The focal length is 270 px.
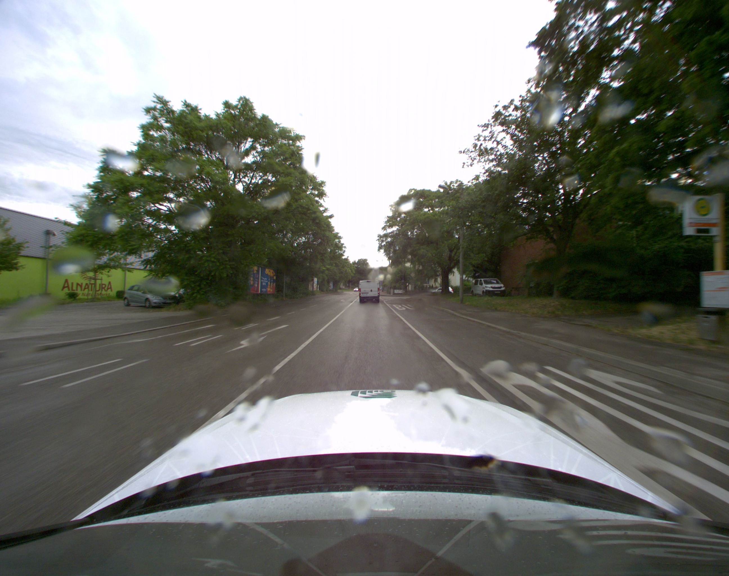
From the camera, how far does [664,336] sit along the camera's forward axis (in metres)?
7.09

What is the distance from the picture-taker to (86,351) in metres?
6.79

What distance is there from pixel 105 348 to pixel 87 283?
29603 mm

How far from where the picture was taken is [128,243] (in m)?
14.2

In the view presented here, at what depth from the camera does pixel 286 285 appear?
3206 cm

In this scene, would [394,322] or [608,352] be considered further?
[394,322]

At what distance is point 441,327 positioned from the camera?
34.1ft

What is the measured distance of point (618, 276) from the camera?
1368 centimetres

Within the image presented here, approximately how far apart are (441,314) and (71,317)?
59.1ft

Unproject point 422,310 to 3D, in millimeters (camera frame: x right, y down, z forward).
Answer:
(3404, 1529, 17738)

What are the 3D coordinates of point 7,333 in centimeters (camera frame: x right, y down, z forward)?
(-1141, 145, 859)

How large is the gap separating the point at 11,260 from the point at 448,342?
25.3 metres

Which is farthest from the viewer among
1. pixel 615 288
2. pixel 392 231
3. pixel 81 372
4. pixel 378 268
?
pixel 378 268

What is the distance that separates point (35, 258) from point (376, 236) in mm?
32284

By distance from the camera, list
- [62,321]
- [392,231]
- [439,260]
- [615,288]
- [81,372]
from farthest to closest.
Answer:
1. [392,231]
2. [439,260]
3. [615,288]
4. [62,321]
5. [81,372]

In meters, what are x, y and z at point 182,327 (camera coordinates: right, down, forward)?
(-7.61, 1.66, 11.13)

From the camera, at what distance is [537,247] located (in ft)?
78.3

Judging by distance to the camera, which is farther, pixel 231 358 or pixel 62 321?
pixel 62 321

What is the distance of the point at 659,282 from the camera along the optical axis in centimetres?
1257

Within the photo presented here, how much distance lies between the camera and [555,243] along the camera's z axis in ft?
53.7

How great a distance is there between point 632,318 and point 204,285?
21.7 meters

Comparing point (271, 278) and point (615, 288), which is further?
point (271, 278)

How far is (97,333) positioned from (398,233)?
25476 mm
